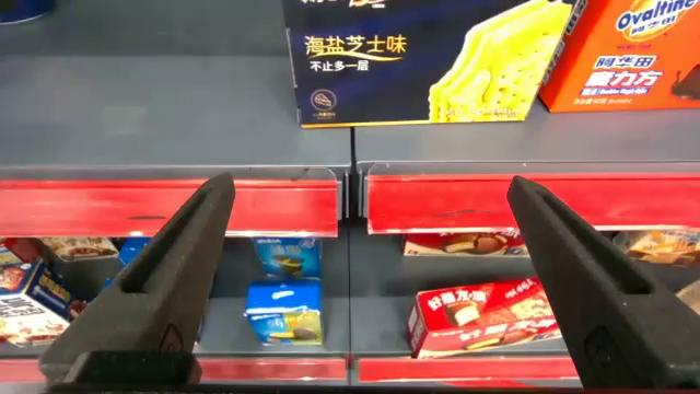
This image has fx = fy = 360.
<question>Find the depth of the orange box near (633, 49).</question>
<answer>~228 millimeters</answer>
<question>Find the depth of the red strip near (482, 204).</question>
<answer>~236 millimeters</answer>
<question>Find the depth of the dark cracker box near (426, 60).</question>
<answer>~220 millimeters</answer>
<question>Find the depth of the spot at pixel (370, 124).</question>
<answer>~256 millimeters</answer>
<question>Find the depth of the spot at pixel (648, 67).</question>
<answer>~237 millimeters</answer>
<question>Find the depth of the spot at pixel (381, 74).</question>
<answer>~227 millimeters</answer>
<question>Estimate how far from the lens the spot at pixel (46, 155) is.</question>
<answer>~242 millimeters</answer>
